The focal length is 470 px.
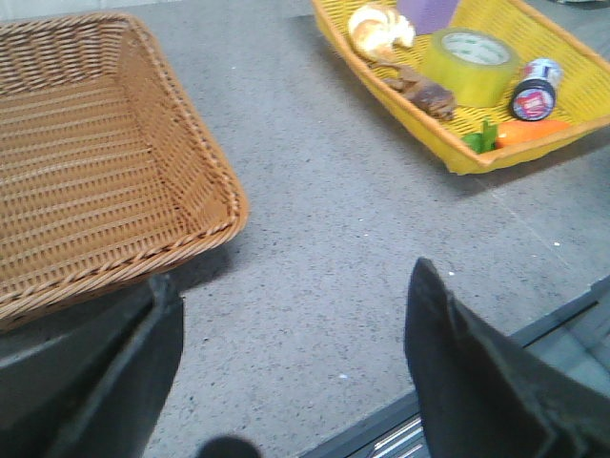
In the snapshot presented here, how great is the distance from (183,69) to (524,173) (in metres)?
0.415

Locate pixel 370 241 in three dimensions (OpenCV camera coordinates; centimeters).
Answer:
(5.8, 3.1, 42.1)

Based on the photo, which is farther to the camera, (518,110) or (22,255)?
(518,110)

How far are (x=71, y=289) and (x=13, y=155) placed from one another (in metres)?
0.212

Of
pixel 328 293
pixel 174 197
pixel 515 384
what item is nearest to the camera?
pixel 515 384

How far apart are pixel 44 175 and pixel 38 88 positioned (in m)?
0.140

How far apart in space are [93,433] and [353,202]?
389 millimetres

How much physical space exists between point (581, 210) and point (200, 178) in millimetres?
380

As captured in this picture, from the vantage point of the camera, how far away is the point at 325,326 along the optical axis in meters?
0.359

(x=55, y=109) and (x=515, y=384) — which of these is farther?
(x=55, y=109)

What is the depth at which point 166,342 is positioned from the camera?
0.325 ft

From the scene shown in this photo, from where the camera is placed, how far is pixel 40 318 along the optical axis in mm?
337

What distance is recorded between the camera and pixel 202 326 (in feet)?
1.139

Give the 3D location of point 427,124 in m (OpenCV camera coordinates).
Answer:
(0.115, -0.079, 0.443)

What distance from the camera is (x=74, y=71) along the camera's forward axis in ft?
1.673

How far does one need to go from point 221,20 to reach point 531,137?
446 mm

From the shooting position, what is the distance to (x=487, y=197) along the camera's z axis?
0.477 m

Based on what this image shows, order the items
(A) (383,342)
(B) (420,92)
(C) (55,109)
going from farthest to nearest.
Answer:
(B) (420,92) > (C) (55,109) > (A) (383,342)

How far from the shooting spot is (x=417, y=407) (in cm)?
34.9

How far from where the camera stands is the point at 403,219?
0.443 meters

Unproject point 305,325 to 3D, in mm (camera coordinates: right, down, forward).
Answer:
(0, 90, 357)

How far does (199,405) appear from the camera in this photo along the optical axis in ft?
1.016

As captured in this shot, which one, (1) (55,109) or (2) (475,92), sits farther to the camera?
(2) (475,92)
